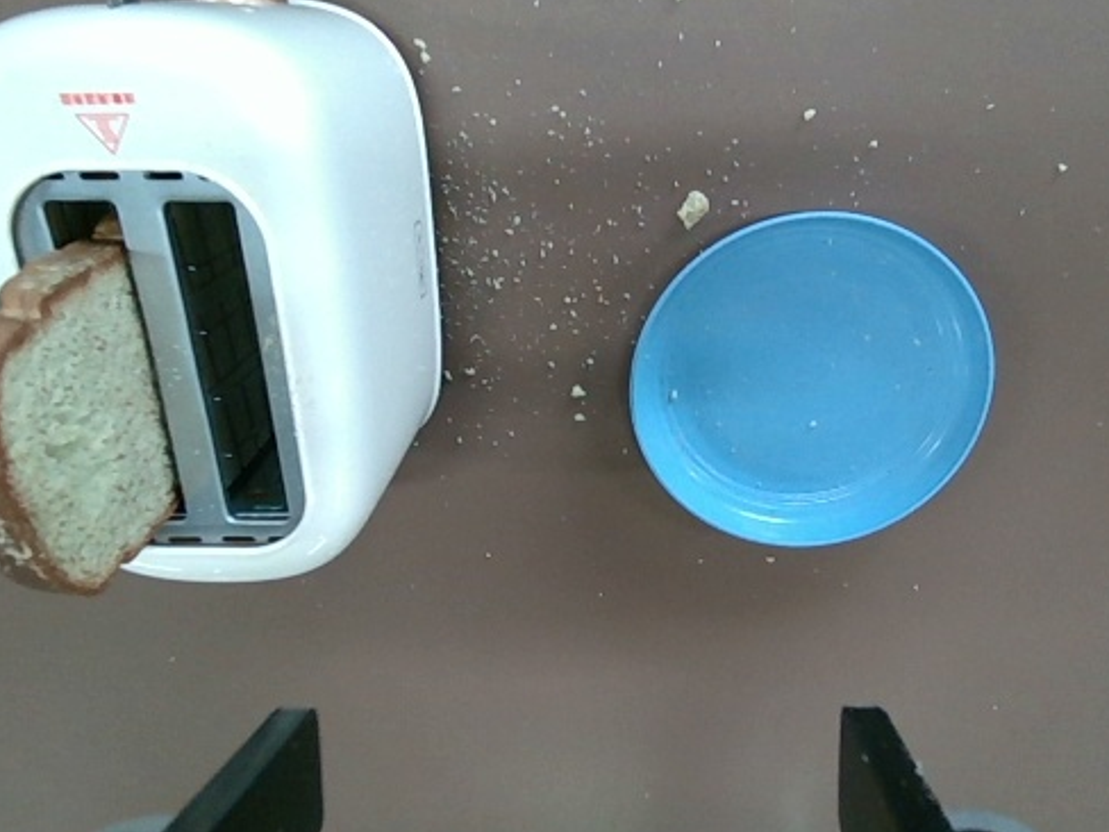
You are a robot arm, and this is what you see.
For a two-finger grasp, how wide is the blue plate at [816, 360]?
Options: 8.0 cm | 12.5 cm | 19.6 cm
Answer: 19.6 cm
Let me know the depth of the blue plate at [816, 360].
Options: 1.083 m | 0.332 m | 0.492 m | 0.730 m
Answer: 0.492 m
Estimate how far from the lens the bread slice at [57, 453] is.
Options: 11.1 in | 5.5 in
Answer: 11.1 in
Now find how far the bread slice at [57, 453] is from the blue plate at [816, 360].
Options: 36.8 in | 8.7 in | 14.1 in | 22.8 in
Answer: 14.1 in
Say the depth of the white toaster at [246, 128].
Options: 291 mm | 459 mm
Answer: 291 mm
